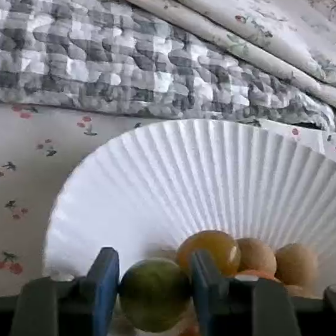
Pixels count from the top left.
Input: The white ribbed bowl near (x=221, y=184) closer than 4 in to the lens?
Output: no
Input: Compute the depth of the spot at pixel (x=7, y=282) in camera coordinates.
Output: 7.6 in
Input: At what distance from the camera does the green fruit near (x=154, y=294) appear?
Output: 5.4 in
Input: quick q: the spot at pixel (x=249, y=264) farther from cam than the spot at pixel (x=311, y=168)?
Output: no
